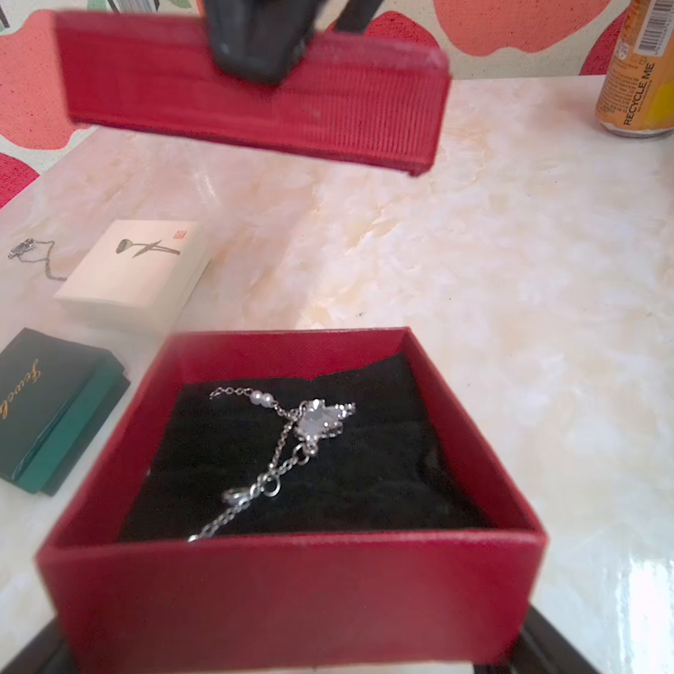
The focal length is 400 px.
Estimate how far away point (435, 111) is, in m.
0.083
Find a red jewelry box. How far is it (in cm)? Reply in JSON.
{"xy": [153, 621], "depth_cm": 5.9}
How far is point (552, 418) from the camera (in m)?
0.209
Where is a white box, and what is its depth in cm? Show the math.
Location: (129, 286)
Endpoints: (104, 324), (169, 220)
Apparent size = √((169 - 104)² + (324 - 220)²) = 123 px
Actual size ≈ 9.2 cm
Depth = focal length × actual size / apparent size = 400 × 9.2 / 123 = 29.9 cm
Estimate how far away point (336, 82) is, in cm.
8.4
